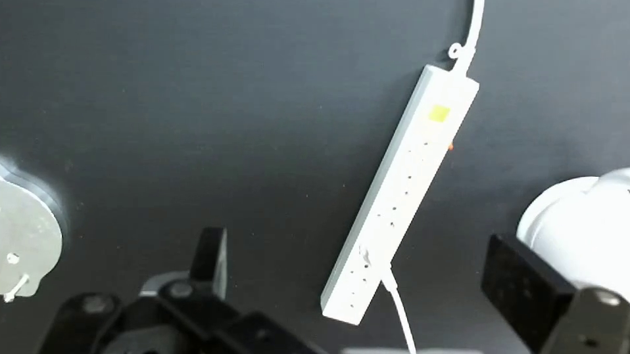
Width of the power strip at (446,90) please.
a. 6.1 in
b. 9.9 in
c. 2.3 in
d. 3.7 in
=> c
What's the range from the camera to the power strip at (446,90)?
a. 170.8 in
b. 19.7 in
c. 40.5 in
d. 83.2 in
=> b
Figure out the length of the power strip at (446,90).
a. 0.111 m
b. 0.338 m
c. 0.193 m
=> b
